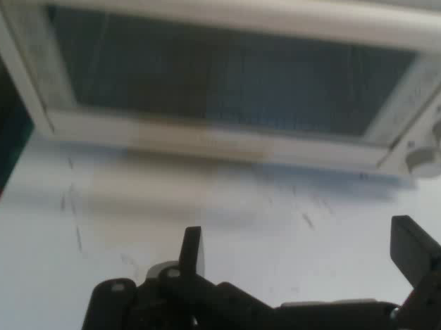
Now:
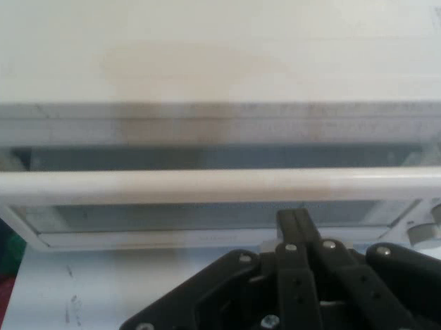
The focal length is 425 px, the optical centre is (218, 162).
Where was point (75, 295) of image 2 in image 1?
[72, 184]
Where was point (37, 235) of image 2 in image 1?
[44, 110]
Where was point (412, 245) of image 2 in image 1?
[410, 172]
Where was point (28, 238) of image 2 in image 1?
[35, 114]
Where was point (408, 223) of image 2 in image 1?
[408, 144]
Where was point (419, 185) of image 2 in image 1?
[425, 31]
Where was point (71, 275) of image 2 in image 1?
[71, 167]
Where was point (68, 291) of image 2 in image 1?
[67, 181]
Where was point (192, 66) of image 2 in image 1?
out of view
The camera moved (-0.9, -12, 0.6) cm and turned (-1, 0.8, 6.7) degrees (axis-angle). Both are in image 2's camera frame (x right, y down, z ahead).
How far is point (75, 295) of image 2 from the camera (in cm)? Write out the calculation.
Same point in image 1: (72, 184)
Lens distortion: small
With the camera's turn undone = (72, 184) rotated by (1, -0.8, -6.7) degrees = (69, 194)
Parallax in y = 194 - 295 = -101 px
Pixels from centre = 194 - 162 = 32 px
Depth = (focal length · move down - pixels from centre · move ahead) / parallax = (425 · (-12) - 32 · 0.6) / (-101) = (-5100 - 19.2) / (-101) = -5119.2 / (-101) = 50.7 cm
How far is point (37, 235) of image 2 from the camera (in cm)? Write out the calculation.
Same point in image 1: (44, 110)
Lens distortion: small
With the camera's turn undone = (44, 110) rotated by (1, -0.8, -6.7) degrees = (31, 123)
Parallax in y = 123 - 235 = -112 px
Pixels from centre = 123 - 162 = -39 px
Depth = (focal length · move down - pixels from centre · move ahead) / parallax = (425 · (-12) - (-39) · 0.6) / (-112) = (-5100 - (-23.4)) / (-112) = -5076.6 / (-112) = 45.3 cm
